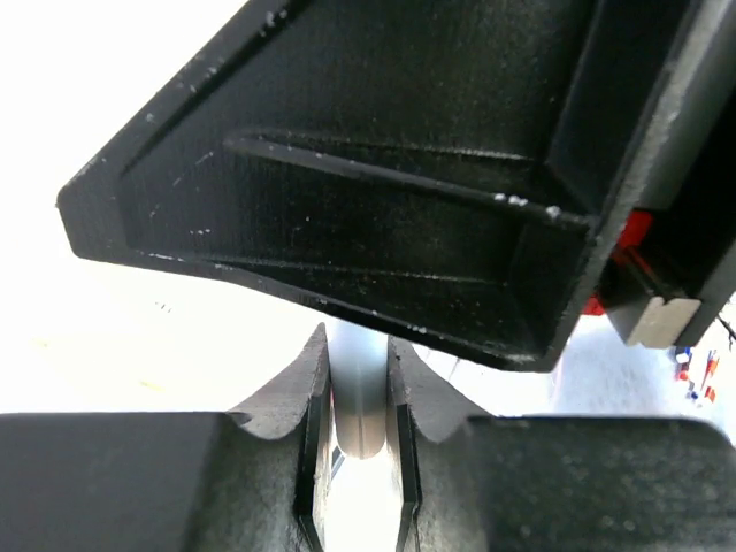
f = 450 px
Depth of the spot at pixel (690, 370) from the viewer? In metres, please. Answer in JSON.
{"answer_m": 0.628}
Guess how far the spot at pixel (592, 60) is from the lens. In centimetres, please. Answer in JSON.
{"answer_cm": 5.3}
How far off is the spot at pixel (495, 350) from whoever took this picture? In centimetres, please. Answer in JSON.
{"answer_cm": 6.5}
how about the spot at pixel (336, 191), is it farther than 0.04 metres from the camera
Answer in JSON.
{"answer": true}
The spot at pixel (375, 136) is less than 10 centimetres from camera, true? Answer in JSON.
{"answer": true}
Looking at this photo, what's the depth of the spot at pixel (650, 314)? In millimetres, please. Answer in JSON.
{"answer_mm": 65}
